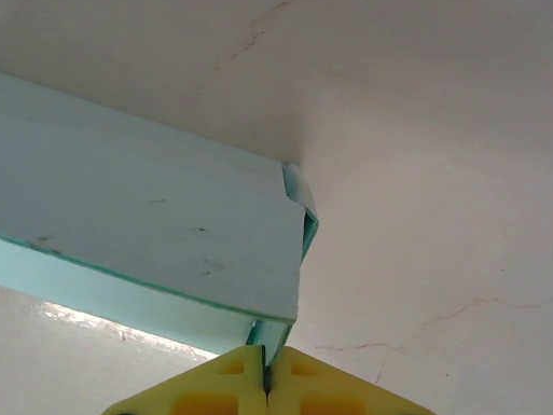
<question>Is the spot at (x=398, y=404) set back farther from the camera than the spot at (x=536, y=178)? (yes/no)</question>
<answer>no</answer>
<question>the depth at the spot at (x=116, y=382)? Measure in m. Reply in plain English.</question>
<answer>From the lens, the spot at (x=116, y=382) is about 0.216 meters away.</answer>
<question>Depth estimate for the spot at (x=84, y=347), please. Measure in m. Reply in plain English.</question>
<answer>The estimated depth of the spot at (x=84, y=347) from the camera is 0.212 meters.</answer>
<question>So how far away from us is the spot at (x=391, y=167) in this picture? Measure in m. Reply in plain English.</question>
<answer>The camera is separated from the spot at (x=391, y=167) by 0.199 meters.</answer>
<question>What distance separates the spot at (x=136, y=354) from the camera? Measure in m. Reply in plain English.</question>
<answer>The distance between the lens and the spot at (x=136, y=354) is 0.213 meters.</answer>
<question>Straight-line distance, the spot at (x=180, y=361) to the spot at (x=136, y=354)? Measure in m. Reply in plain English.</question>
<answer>The spot at (x=180, y=361) and the spot at (x=136, y=354) sit about 0.023 meters from each other.</answer>
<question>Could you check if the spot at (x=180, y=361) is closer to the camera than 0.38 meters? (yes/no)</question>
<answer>yes</answer>
